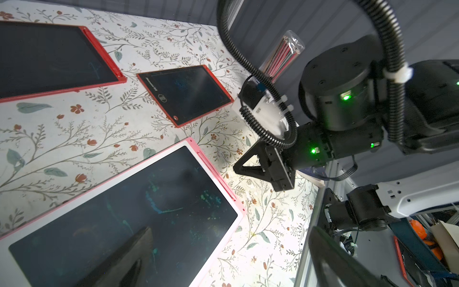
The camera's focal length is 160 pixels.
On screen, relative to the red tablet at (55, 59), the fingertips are lower.
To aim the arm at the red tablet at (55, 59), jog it 29 cm left and 8 cm up.
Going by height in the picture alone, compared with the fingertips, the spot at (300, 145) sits higher.
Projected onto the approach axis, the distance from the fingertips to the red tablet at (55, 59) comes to 24 cm.
